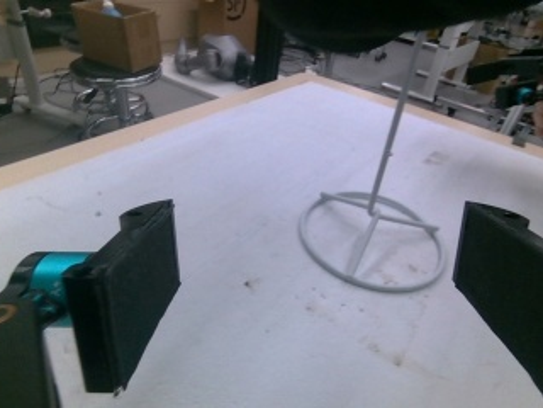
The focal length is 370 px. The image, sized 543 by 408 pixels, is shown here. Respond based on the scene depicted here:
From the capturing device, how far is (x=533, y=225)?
39.5 cm

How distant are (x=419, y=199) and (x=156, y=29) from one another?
4.080 feet

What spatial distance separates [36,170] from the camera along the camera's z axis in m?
0.38

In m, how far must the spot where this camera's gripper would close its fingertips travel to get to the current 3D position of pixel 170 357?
0.17

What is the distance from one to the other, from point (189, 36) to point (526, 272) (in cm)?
340.7

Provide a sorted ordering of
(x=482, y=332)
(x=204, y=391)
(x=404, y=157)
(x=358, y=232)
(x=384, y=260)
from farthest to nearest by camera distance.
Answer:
(x=404, y=157) > (x=358, y=232) > (x=384, y=260) > (x=482, y=332) > (x=204, y=391)

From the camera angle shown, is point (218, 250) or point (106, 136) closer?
point (218, 250)

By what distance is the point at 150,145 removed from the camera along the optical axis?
448 millimetres

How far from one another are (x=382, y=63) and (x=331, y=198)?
3754mm

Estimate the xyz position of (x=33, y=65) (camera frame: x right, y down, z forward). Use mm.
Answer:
(-1114, -647, 1736)

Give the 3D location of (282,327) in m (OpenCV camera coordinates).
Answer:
(0.008, 0.086, 0.257)

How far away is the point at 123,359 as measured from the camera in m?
0.07

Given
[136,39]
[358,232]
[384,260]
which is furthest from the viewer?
[136,39]

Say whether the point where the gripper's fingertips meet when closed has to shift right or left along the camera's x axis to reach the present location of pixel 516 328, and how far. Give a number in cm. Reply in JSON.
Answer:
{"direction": "right", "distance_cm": 4.0}

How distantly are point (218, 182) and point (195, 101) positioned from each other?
2020 mm

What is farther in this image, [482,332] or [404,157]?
[404,157]

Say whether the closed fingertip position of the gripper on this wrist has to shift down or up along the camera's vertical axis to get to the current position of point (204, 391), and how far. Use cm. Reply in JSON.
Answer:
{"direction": "down", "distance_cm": 10.2}

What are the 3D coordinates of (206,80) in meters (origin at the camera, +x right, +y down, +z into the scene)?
(-0.445, -0.841, 2.528)

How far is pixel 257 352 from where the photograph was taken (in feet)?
0.78

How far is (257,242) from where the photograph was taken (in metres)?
0.33

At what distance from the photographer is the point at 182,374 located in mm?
223

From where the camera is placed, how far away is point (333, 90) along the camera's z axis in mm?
693

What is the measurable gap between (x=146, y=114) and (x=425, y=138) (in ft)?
5.11

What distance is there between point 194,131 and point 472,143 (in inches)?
16.55

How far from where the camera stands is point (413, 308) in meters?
0.28

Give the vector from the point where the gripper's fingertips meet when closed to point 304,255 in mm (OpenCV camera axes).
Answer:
(17, 37, 206)
